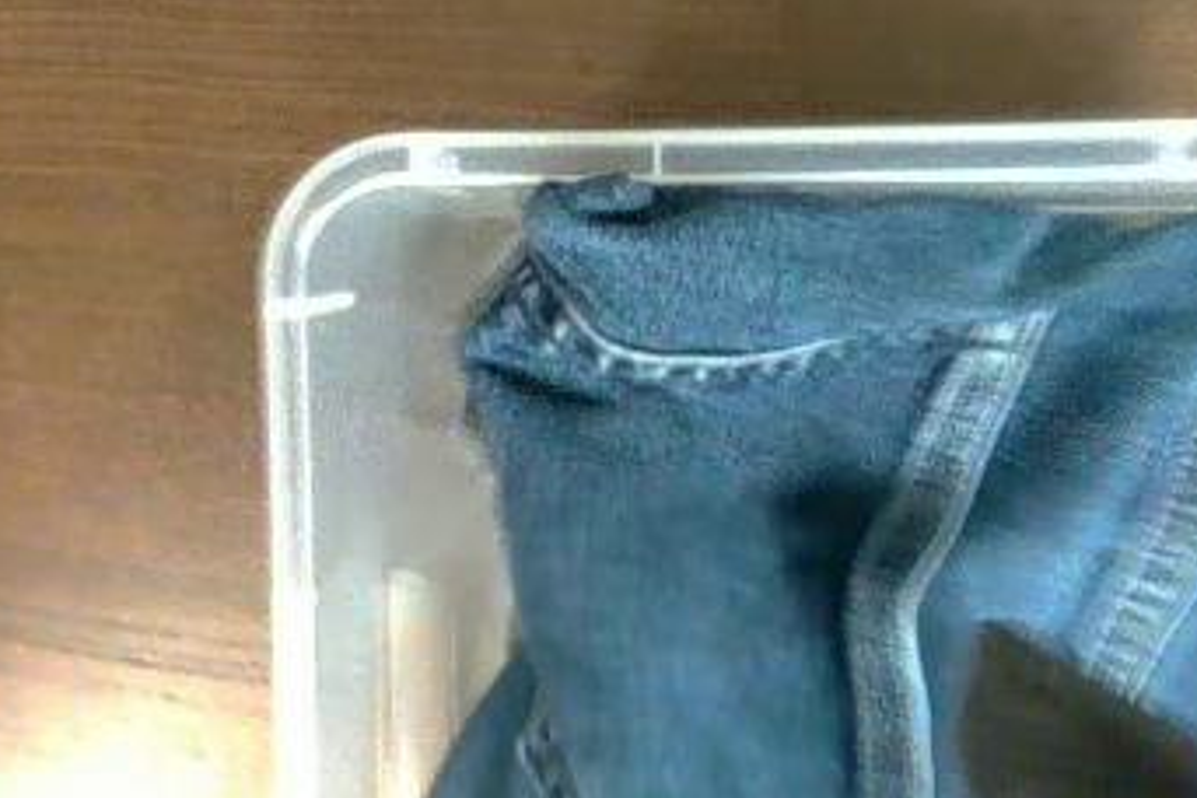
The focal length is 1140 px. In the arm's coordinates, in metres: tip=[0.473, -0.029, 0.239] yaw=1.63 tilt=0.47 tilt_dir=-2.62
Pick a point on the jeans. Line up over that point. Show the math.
Jeans: at (880, 425)
Where the gripper would land: (610, 438)
Gap right in the picture ≈ 0.052 m
Gap up in the picture ≈ 0.003 m
Picture right, in the arm's axes = (cos(yaw), sin(yaw)) = (cos(1.63), sin(1.63)) = (-0.059, 0.998)
Picture up, in the arm's axes = (-sin(yaw), cos(yaw)) = (-0.998, -0.059)
Move = gap right × picture right + gap up × picture up = 0.052 × (-0.059, 0.998) + 0.003 × (-0.998, -0.059) = (-0.006, 0.052) m
Target = tip + move = (0.473, -0.029) + (-0.006, 0.052) = (0.467, 0.023) m
Length of the move = √((-0.006)² + 0.052²) = 0.052 m
Lined up before moving (within 0.02 m)? 0.052 ≥ 0.02, so no
